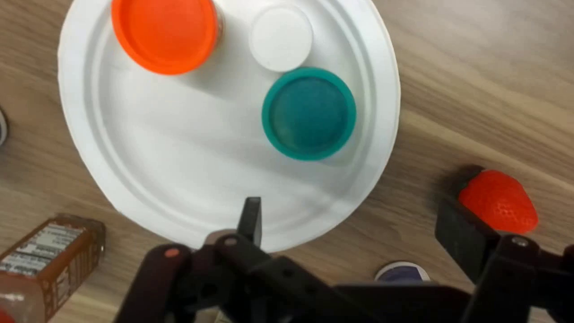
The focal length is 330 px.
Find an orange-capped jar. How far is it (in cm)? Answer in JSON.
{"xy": [166, 34], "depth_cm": 16.5}
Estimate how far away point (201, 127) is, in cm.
23.7
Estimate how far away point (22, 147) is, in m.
0.249
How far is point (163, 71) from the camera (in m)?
0.169
